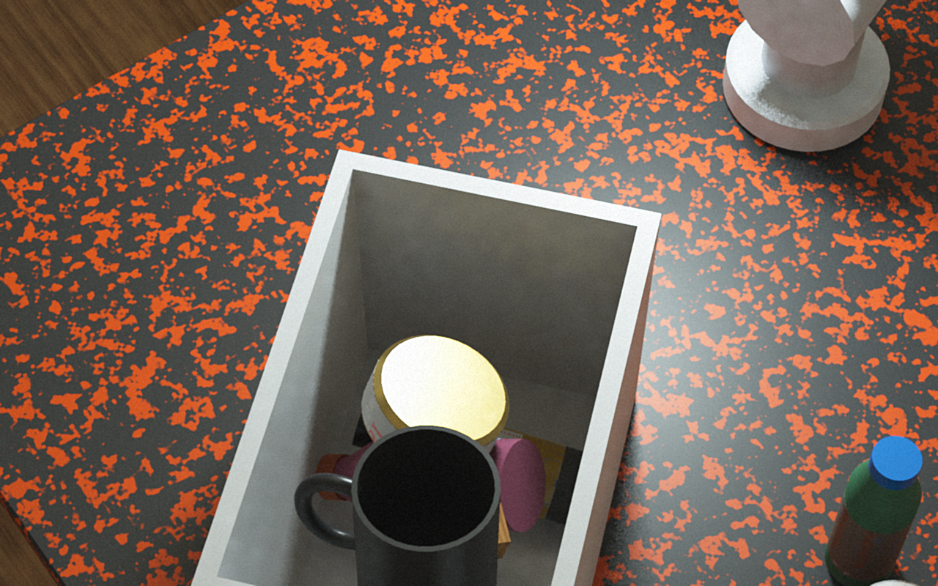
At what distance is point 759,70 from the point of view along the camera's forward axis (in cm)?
153.5

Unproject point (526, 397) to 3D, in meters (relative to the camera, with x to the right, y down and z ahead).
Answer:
(0.039, 0.072, 1.428)

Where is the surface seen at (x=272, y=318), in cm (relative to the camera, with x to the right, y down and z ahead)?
(-13.8, 1.8, 146.5)

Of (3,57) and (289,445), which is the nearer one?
(289,445)

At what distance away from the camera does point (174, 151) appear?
154.1cm

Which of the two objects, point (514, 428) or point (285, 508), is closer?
point (285, 508)

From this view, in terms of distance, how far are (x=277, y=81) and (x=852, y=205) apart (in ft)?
1.44

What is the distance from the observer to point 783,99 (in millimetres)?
1521

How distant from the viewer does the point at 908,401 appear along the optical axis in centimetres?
142.9

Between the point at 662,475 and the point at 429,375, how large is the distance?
23.1cm

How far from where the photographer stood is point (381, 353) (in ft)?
4.74

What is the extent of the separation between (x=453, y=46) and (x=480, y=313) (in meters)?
0.30

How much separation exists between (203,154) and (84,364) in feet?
0.63

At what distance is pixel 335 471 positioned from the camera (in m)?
1.33

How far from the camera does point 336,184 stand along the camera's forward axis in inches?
49.50

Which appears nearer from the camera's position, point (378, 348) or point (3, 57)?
point (378, 348)

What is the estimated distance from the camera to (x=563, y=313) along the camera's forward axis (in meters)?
1.35

